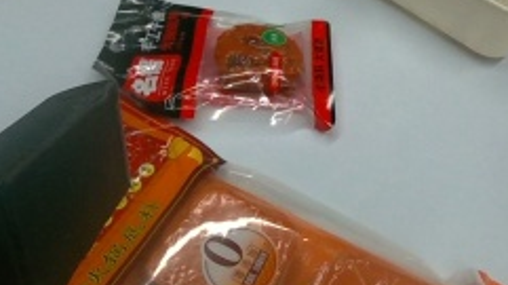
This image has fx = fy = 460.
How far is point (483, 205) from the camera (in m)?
0.275
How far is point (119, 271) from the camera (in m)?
0.206
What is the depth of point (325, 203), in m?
0.260
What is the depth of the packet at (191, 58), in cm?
31.2
